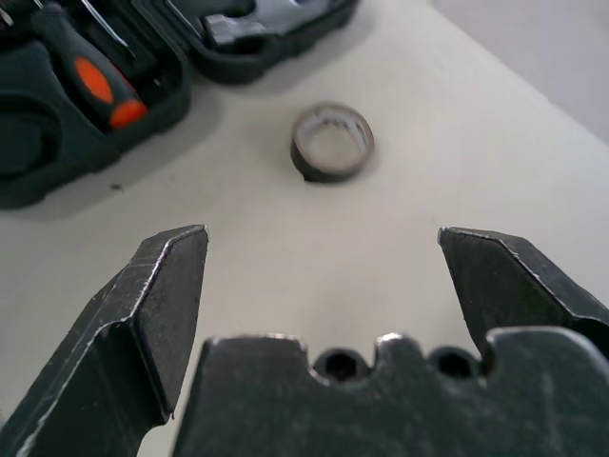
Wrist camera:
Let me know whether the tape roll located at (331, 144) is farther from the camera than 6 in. yes
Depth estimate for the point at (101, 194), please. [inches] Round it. approximately 8 in
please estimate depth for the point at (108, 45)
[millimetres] approximately 218 mm
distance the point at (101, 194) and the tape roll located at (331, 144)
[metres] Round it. approximately 0.12 m
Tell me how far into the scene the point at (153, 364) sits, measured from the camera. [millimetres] approximately 63 mm
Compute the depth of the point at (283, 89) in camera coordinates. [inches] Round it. approximately 9 in
